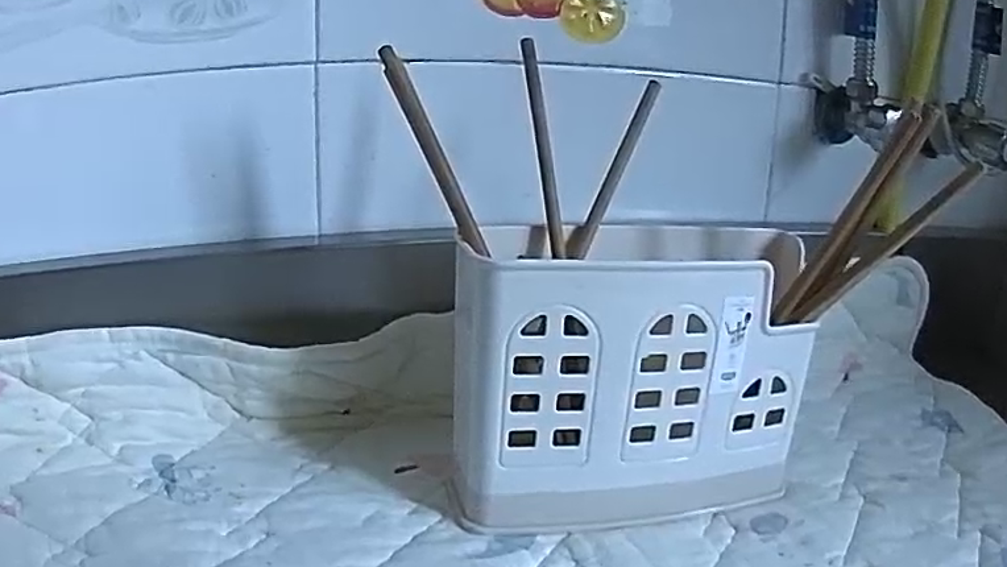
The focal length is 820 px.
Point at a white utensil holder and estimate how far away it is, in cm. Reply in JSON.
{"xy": [625, 381], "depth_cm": 38.0}
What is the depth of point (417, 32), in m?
0.453
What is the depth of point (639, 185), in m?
0.534
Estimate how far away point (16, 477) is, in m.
0.432
